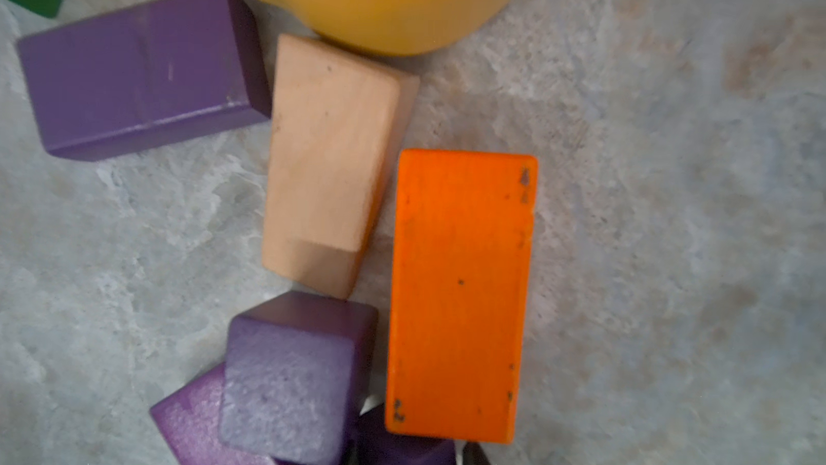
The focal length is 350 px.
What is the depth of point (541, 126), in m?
0.090
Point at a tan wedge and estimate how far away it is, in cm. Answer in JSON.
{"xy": [326, 168], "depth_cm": 8.5}
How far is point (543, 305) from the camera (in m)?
0.095
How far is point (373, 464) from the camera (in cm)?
8.3
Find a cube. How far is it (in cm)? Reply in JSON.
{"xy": [290, 382], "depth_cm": 7.5}
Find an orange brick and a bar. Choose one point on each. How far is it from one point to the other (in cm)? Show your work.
Orange brick: pixel (459, 297), depth: about 7.3 cm
Bar: pixel (138, 68), depth: about 8.6 cm
Gap across the image: about 9.3 cm
Depth gap = 8.6 - 7.3 = 1.3 cm
Distance = sqrt(gap across the image^2 + depth gap^2) = sqrt(9.3^2 + 1.3^2) = 9.4 cm
